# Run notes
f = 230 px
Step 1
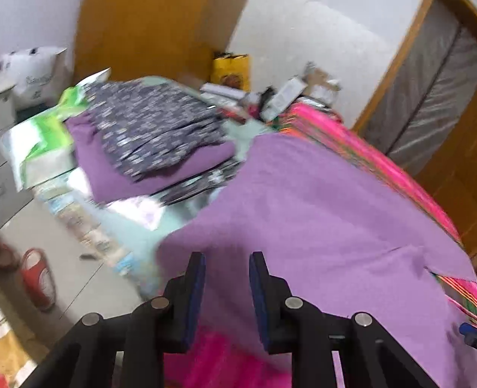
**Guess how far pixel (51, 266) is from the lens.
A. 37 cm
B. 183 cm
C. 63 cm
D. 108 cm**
C

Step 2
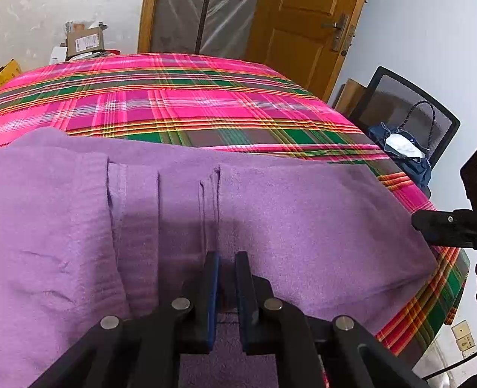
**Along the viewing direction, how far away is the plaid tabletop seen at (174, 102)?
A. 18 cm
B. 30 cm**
B

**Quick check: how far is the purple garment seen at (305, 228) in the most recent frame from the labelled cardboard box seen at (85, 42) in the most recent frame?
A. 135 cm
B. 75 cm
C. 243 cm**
A

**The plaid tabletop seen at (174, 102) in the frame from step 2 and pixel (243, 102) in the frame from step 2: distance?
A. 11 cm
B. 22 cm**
A

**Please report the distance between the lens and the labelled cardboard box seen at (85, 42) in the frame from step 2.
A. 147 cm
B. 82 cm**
B

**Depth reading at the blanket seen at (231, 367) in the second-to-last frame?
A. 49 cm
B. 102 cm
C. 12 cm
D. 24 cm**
C

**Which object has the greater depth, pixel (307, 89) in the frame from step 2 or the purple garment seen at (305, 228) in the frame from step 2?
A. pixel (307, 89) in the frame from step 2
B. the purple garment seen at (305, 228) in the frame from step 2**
A

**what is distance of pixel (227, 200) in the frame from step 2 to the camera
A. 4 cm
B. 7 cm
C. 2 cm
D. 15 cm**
D

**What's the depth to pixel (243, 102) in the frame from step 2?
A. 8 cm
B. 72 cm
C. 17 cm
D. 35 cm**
D

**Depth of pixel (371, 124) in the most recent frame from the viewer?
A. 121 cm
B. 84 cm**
B

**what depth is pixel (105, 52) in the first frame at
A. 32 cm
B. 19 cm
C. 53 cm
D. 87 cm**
D

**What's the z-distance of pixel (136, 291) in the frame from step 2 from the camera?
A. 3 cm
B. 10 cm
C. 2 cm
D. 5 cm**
B

